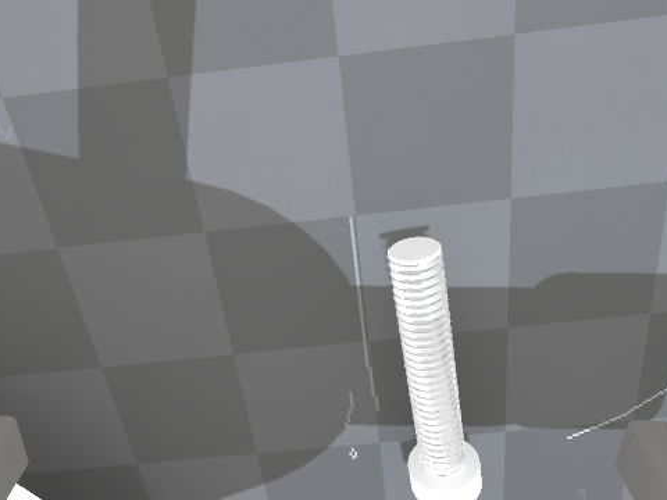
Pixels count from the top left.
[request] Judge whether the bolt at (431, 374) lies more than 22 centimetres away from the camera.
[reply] no
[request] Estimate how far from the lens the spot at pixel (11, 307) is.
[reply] roughly 11.8 centimetres
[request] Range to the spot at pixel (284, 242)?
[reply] roughly 11.1 centimetres
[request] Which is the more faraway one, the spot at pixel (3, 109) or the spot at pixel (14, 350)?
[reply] the spot at pixel (14, 350)
